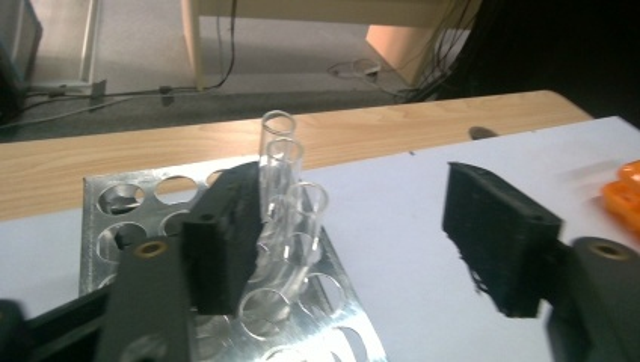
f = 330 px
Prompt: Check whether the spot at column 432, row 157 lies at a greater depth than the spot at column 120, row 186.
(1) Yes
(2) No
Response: 1

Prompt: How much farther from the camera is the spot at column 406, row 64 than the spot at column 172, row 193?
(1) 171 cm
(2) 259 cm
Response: 1

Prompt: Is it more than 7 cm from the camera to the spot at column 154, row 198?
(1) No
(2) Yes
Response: 2

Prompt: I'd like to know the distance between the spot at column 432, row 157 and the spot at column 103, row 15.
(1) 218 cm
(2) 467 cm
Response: 1

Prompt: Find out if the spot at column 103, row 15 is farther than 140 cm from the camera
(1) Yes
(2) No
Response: 1

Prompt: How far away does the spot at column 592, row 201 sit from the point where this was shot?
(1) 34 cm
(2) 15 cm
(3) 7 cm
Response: 1

